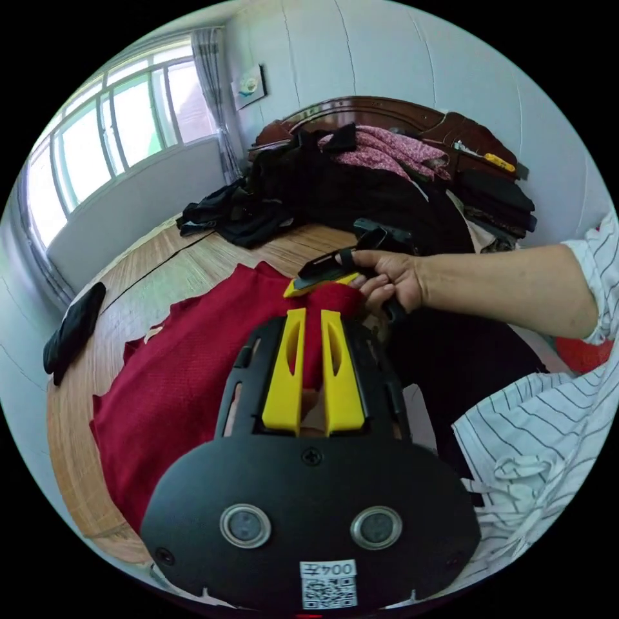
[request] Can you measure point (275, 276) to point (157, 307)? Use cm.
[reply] 45.3 centimeters
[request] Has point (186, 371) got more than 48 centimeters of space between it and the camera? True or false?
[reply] false
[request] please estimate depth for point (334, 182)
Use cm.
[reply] 63.6 centimeters
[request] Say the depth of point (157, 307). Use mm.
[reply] 497 millimeters
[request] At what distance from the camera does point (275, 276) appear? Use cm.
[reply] 47.7 centimeters
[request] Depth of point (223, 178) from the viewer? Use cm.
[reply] 211.9 centimeters
